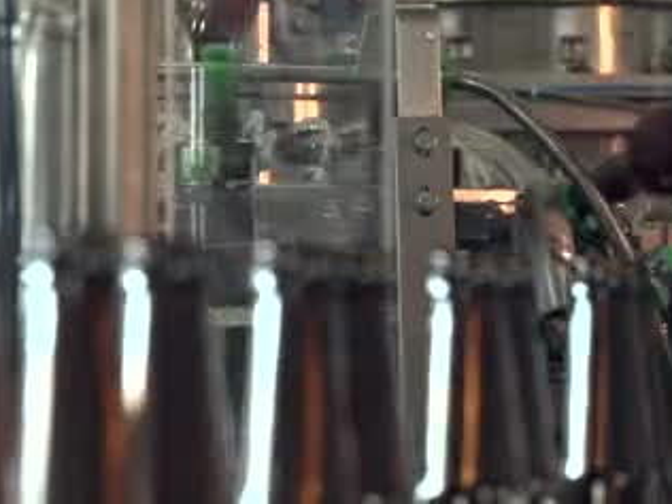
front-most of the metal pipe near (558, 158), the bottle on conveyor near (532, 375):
the bottle on conveyor
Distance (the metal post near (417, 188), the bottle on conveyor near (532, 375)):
52 centimetres
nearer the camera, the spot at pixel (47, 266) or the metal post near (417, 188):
the spot at pixel (47, 266)
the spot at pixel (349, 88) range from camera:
187 centimetres
